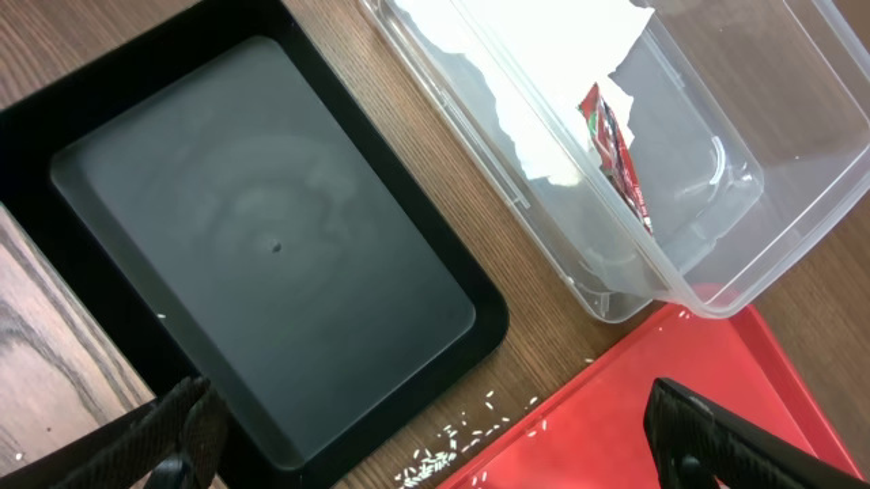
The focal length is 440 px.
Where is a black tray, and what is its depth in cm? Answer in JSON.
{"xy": [224, 211], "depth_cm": 28.7}
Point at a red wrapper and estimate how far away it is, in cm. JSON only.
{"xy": [617, 165], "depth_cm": 27.2}
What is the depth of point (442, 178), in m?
0.316
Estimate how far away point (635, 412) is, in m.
0.324
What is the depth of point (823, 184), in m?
0.267
